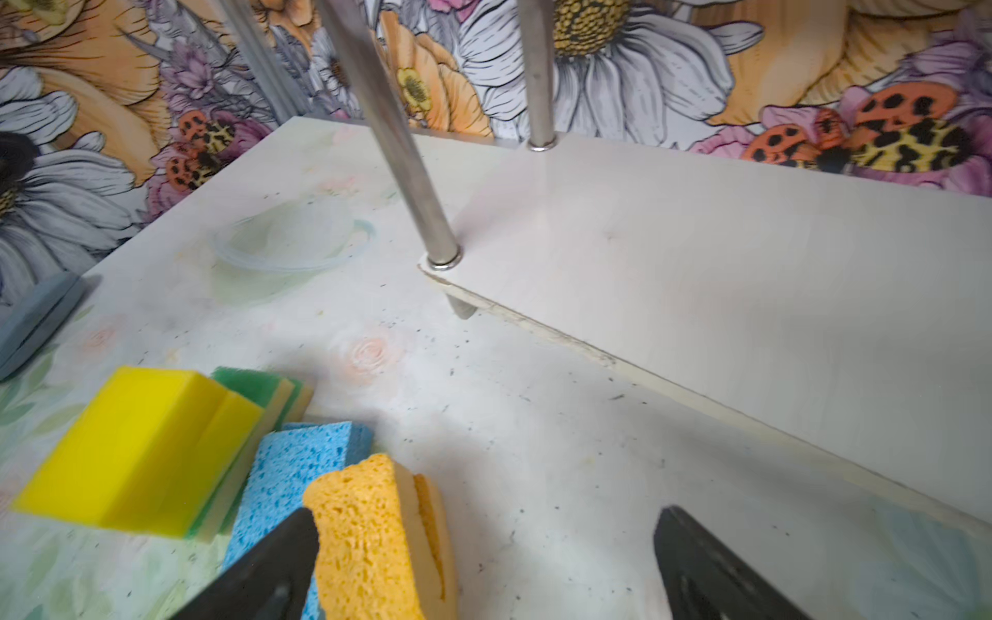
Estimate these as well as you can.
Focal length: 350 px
<question>Does the smooth bright yellow block at pixel (235, 418) have a width above 1 cm? True or false?</question>
<answer>true</answer>
<question>In camera-relative terms, what left/right, up/down and forward/back movement carries the blue sponge at pixel (297, 455) to the position of the smooth bright yellow block at pixel (235, 418)? (in cm) Use signs: + is right and down and forward.</question>
<answer>[-3.9, -2.7, -1.0]</answer>
